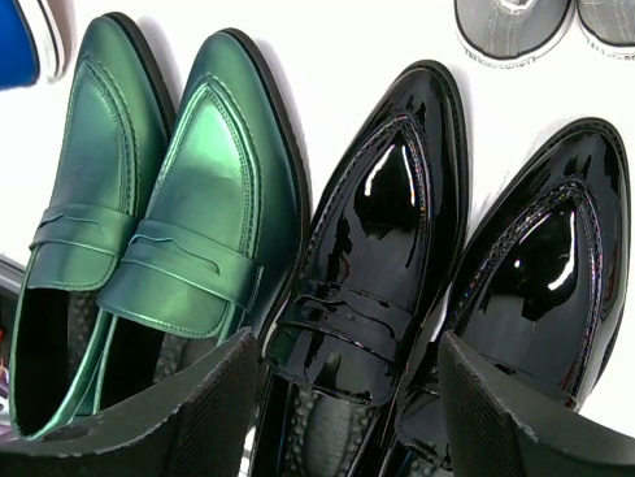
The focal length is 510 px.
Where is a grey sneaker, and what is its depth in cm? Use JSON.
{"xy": [513, 12], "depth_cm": 22.7}
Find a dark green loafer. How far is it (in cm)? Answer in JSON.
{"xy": [121, 111], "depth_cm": 34.2}
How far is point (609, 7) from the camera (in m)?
0.22
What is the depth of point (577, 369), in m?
0.27
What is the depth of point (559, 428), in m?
0.08
